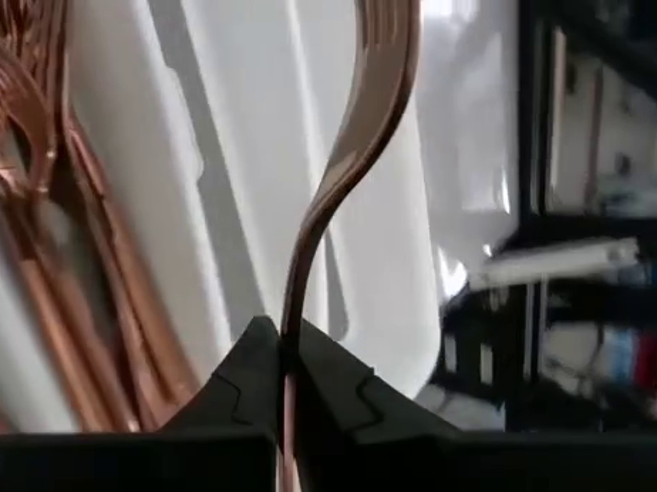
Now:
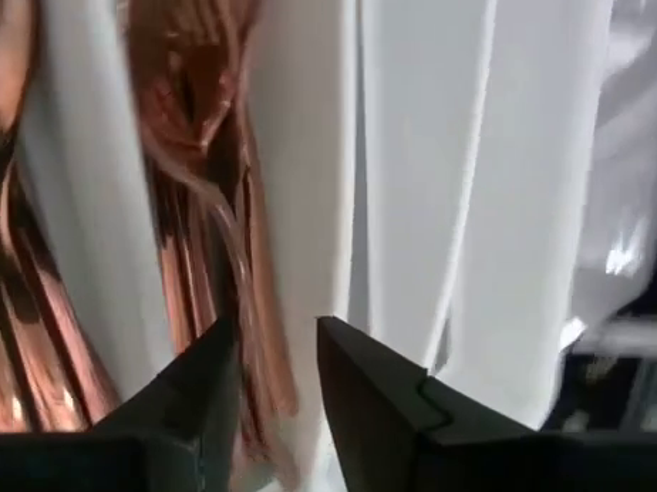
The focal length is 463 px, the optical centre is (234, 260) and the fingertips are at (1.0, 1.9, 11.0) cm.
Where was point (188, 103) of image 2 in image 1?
[19, 137]
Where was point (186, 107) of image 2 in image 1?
[18, 140]
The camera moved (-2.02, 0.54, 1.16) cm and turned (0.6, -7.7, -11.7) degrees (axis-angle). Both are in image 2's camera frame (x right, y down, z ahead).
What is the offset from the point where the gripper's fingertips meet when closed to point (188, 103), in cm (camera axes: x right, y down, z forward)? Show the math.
Same point in image 1: (19, 137)
Lens distortion: small
Without the rotation = (19, 137) rotated by (-0.6, 7.7, 11.7) degrees = (118, 115)
Disparity in x = 118 - 188 = -70 px
Pixels from centre = 118 - 234 = -116 px
Depth = (focal length · move right - pixels from centre · move ahead) / disparity = (463 · (-2.02) - (-116) · 1.16) / (-70) = (-935.26 - (-134.56)) / (-70) = -800.7 / (-70) = 11.4 cm
Right of the camera = (x - centre x) · depth / focal length = (188 - 234) · 11.4 / 463 = -1.1 cm
Down from the camera = (y - centre y) · depth / focal length = (103 - 260) · 11.4 / 463 = -3.9 cm
Offset = (right, down, depth) - fingertips = (-1.1, -3.9, 11.4) - (1.0, 1.9, 11.0) = (-2.1, -5.8, 0.4) cm
Would closing now pinch that exact spot? no
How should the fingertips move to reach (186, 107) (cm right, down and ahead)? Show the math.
Same point in image 1: (18, 140)
Lens distortion: small
Without the rotation = (18, 140) rotated by (-0.6, 7.7, 11.7) degrees = (116, 118)
Disparity in x = 116 - 186 = -70 px
Pixels from centre = 116 - 234 = -118 px
Depth = (focal length · move right - pixels from centre · move ahead) / disparity = (463 · (-2.02) - (-118) · 1.16) / (-70) = (-935.26 - (-136.88)) / (-70) = -798.38 / (-70) = 11.4 cm
Right of the camera = (x - centre x) · depth / focal length = (186 - 234) · 11.4 / 463 = -1.2 cm
Down from the camera = (y - centre y) · depth / focal length = (107 - 260) · 11.4 / 463 = -3.8 cm
Offset = (right, down, depth) - fingertips = (-1.2, -3.8, 11.4) - (1.0, 1.9, 11.0) = (-2.2, -5.7, 0.4) cm
Would closing now pinch that exact spot? no
